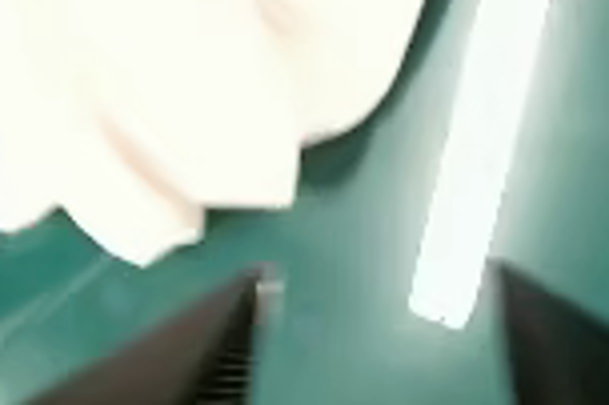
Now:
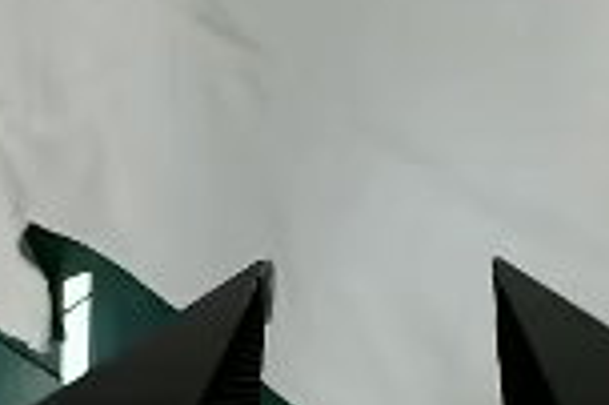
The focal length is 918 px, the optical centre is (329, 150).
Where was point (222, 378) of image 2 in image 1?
on the gripper
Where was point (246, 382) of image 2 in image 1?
on the gripper
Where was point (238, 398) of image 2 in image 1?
on the gripper
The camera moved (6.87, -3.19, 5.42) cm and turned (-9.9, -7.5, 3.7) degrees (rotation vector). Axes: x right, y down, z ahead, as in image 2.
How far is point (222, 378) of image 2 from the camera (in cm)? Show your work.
Same point in image 1: it moves with the camera, so can't triangulate
Depth by eye ≈ 13.3 cm
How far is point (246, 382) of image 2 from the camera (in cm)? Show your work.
Same point in image 1: it moves with the camera, so can't triangulate
Depth by eye ≈ 14.8 cm
